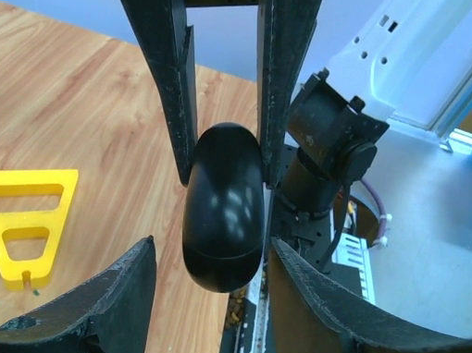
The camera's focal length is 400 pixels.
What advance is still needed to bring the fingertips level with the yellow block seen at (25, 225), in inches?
~4.7 inches
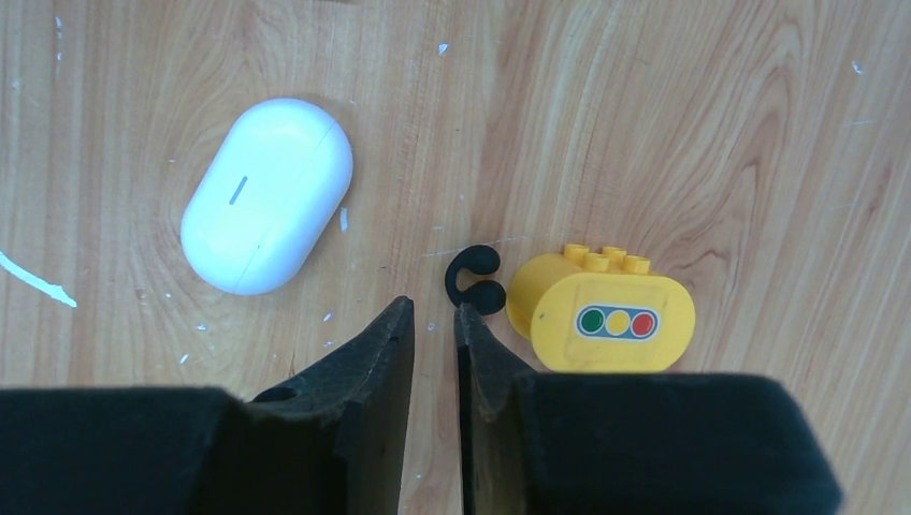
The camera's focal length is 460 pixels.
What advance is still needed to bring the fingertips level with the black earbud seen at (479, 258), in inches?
~1.1 inches
